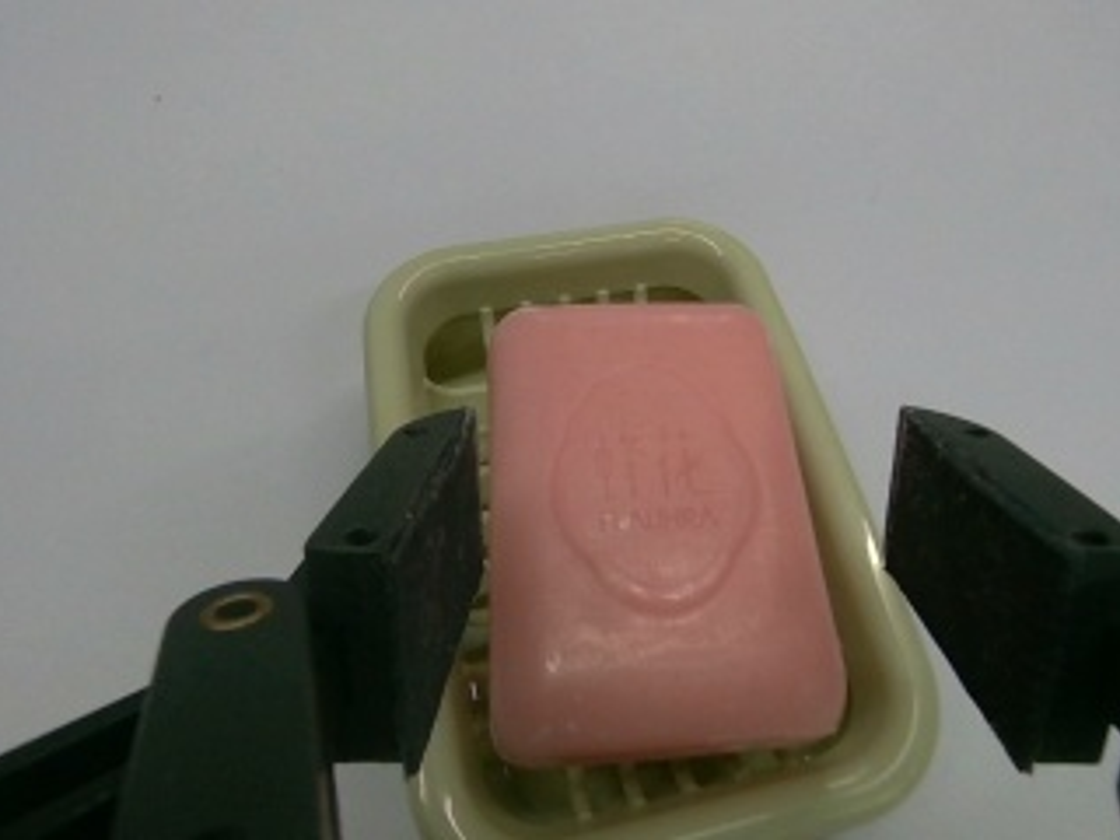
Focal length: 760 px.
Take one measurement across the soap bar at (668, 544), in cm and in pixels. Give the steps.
Real size ~ 7.5 cm
Endpoints: (668, 306), (668, 757)
Size in the image = 757 - 306 = 451 px
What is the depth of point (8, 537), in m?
0.16
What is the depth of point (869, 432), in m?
0.18
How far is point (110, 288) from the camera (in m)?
0.19
